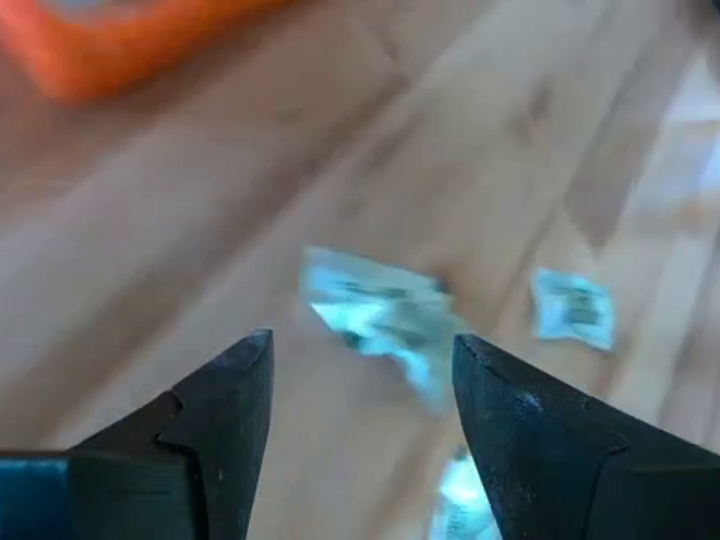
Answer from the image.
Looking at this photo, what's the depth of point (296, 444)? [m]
roughly 0.147 meters
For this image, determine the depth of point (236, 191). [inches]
roughly 5.7 inches
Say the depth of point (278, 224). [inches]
roughly 6.0 inches
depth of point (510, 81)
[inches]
roughly 9.3 inches
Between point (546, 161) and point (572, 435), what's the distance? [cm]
roughly 20.5 centimeters
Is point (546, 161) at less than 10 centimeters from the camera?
no
